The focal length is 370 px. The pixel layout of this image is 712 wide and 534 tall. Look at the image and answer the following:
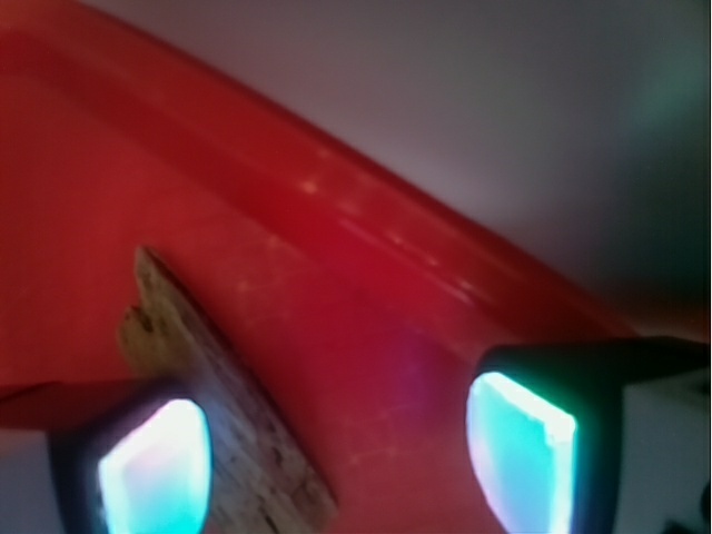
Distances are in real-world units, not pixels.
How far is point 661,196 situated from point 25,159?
0.16 m

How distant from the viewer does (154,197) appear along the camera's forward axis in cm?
8.4

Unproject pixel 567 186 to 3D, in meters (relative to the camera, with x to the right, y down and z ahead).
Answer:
(0.051, -0.019, 0.079)

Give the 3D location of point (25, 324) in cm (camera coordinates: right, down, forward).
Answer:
(-8.1, 1.3, 8.9)

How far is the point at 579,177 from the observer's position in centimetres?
7.9

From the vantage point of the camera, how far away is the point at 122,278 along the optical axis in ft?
0.28

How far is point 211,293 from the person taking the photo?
0.08m

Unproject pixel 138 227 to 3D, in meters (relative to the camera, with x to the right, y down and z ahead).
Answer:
(-0.047, -0.011, 0.084)

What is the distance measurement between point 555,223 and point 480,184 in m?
0.02

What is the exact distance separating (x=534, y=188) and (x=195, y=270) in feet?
0.26

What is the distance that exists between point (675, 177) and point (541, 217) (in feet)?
0.11

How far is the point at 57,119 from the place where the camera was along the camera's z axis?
8.7 cm

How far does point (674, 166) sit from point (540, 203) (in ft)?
0.10

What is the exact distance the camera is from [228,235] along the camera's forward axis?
83 millimetres

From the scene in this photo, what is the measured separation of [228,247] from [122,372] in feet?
0.13

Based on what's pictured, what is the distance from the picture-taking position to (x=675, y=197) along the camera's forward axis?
76 mm

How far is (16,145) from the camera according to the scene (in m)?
0.09

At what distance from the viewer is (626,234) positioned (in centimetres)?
7.9
